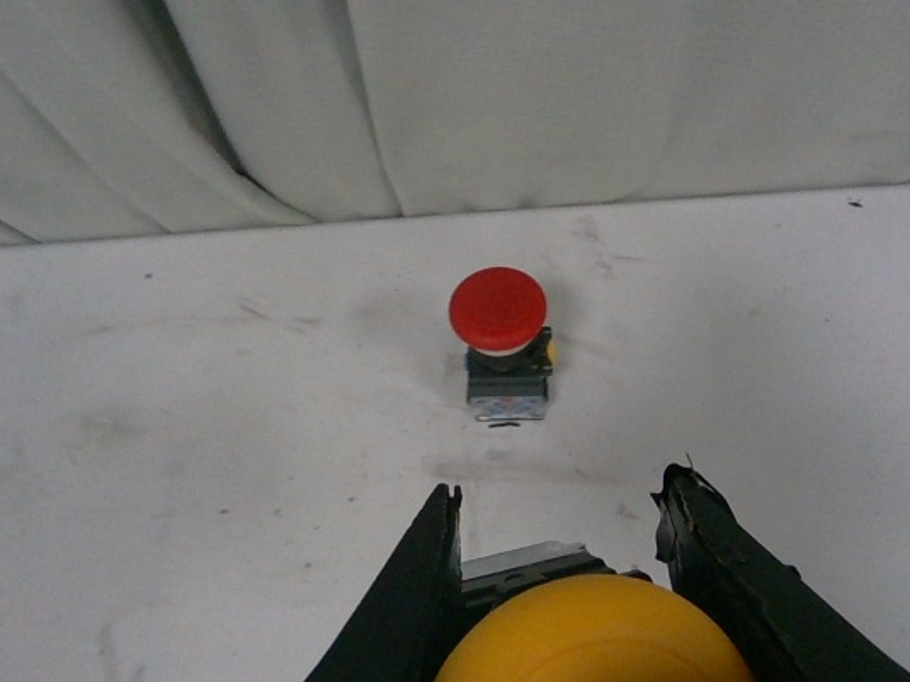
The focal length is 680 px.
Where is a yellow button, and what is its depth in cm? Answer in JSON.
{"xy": [596, 669], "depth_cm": 6.7}
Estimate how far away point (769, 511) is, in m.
0.284
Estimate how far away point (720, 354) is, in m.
0.325
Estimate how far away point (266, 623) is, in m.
0.280
